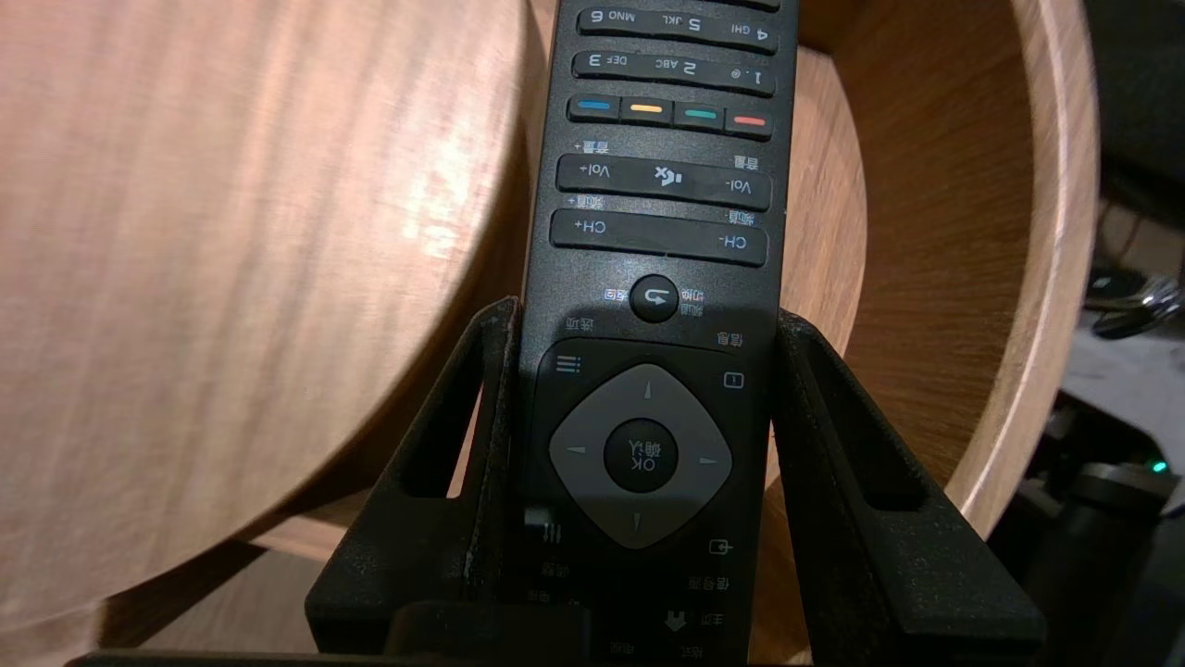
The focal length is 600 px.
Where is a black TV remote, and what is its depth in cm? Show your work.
Pixel: (664, 169)
Edge pixels: (524, 316), (773, 336)
Size in the image = sqrt((773 - 524)^2 + (336 - 316)^2) = 250 px
Physical size: about 3.9 cm
Distance = focal length * physical size / size in the image = 600 * 3.9 / 250 = 9.4 cm
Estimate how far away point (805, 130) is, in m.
0.287
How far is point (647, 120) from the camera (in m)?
0.097
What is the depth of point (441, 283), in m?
0.185
